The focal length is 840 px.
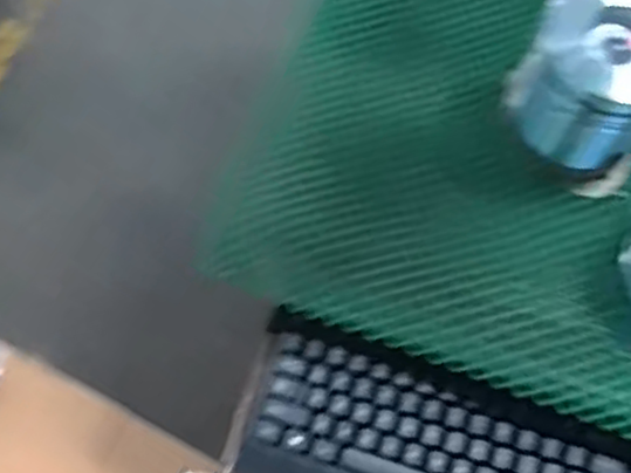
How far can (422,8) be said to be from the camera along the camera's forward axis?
75.6 cm

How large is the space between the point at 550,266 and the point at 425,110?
0.17 meters

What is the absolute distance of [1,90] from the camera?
5.318ft

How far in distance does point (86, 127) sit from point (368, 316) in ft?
3.48

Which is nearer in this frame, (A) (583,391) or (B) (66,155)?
(A) (583,391)

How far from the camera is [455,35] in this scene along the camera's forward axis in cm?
74.7

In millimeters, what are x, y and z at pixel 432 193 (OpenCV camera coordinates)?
(94, -35, 692)

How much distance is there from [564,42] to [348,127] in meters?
0.18

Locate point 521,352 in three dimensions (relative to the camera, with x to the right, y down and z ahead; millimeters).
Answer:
(151, 86, 633)

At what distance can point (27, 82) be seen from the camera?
1628 mm

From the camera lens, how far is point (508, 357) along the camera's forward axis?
0.63 metres

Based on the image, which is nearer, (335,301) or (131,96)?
(335,301)

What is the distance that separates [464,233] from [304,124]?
0.16 meters

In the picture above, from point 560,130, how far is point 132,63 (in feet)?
3.67

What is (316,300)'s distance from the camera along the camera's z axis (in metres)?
0.66

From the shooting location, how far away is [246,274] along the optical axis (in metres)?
0.69

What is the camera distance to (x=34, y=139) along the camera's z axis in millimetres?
1562

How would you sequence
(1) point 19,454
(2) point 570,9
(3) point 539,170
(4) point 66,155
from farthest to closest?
(4) point 66,155
(1) point 19,454
(3) point 539,170
(2) point 570,9

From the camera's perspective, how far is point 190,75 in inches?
61.28

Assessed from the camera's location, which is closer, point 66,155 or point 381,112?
point 381,112

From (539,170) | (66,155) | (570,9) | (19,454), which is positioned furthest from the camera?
(66,155)

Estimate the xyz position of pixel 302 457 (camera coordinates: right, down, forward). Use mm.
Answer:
(-11, 181, 689)

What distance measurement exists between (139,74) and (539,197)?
108.8 centimetres
